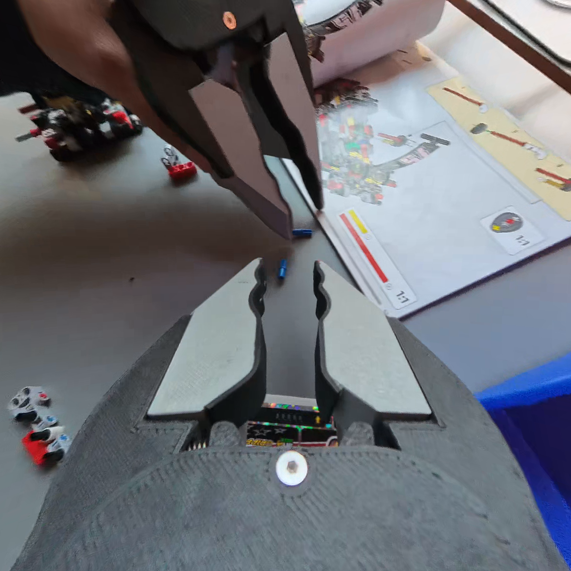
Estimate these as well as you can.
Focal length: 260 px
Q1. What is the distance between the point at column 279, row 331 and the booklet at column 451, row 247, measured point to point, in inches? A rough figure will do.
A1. Estimated: 5 in.

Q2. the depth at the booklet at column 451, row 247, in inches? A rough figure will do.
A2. Roughly 7 in.

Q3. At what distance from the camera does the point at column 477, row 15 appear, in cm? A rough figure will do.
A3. Roughly 29 cm from the viewpoint.

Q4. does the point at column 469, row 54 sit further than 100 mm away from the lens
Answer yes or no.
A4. yes

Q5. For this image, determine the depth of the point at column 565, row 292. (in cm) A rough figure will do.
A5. Somewhere near 17 cm.

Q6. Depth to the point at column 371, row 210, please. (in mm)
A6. It's roughly 202 mm from the lens.

